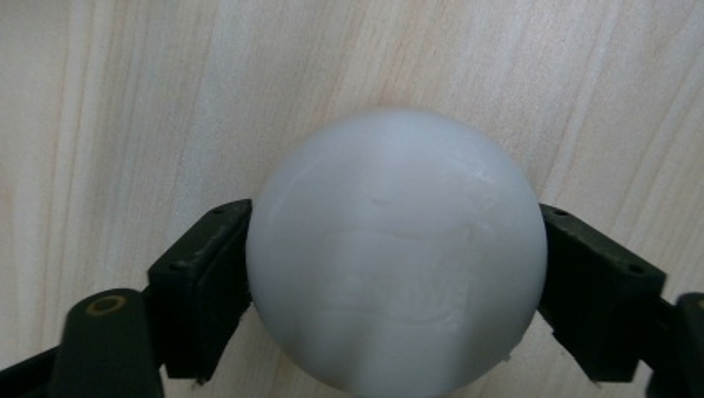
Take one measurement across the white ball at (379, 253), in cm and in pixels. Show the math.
Actual size ≈ 6.3 cm
Opposite edges: (248, 253), (545, 253)
Apparent size = 545 − 248 = 297 px
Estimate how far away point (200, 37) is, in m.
0.100
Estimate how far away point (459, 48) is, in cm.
9.8
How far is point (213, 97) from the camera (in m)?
0.102
